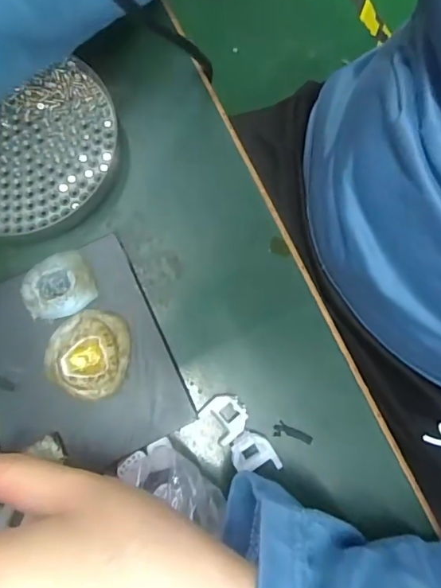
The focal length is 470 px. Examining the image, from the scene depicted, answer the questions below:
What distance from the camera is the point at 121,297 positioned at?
0.245 meters

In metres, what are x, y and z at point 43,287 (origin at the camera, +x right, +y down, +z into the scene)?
(-0.090, -0.004, 0.238)

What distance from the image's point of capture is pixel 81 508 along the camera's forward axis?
0.602 feet

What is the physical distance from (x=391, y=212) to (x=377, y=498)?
0.182 metres

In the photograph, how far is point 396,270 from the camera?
1.157 feet

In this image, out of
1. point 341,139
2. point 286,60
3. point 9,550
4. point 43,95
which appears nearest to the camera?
point 9,550

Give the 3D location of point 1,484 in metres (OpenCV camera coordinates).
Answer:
(-0.089, 0.076, 0.198)

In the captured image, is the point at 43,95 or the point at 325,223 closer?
the point at 43,95

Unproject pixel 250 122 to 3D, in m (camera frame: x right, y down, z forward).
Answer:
(0.030, -0.172, 0.458)

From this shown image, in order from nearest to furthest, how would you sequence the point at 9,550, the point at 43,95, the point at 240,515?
the point at 9,550 → the point at 240,515 → the point at 43,95

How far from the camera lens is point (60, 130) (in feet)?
0.850

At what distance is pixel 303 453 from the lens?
265mm

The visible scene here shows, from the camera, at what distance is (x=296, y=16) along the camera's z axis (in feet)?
3.837

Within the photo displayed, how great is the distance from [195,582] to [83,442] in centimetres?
9.1

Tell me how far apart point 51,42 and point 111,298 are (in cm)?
13.5

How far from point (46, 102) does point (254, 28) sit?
1101 mm

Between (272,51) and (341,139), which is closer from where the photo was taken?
(341,139)

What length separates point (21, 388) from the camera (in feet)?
0.760

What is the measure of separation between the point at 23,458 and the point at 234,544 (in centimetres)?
10.0

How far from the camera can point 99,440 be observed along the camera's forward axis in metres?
0.236

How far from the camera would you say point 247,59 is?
113.1cm

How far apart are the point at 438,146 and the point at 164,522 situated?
264 mm

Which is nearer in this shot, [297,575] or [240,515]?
[297,575]
